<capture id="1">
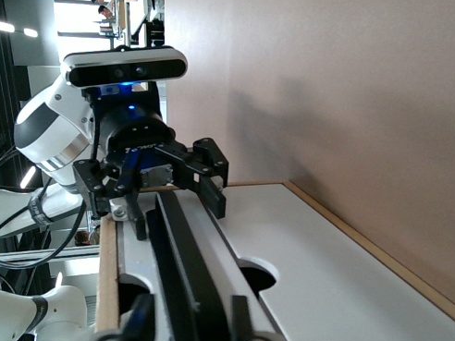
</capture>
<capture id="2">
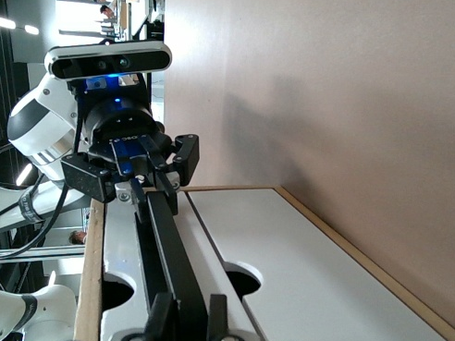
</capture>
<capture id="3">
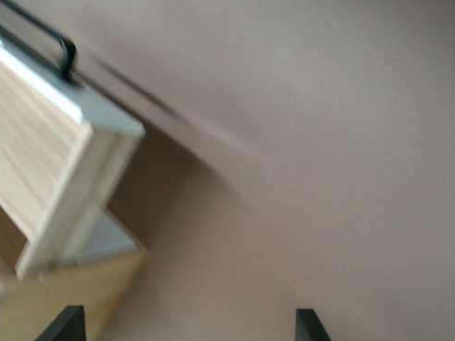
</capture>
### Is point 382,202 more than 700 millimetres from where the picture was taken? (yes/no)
no

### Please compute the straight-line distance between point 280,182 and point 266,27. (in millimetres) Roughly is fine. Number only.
172

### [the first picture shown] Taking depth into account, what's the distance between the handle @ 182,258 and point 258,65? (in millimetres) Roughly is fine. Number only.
351

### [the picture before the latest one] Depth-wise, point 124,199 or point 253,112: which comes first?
point 124,199

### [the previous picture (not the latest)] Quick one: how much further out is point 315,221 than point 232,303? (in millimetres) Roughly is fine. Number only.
115

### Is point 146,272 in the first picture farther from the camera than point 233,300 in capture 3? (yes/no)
no

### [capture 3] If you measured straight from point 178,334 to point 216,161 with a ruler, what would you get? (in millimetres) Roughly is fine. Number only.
227

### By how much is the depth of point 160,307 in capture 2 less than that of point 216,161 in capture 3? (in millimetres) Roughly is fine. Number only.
286

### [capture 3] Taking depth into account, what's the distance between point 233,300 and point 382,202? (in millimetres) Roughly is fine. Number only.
200

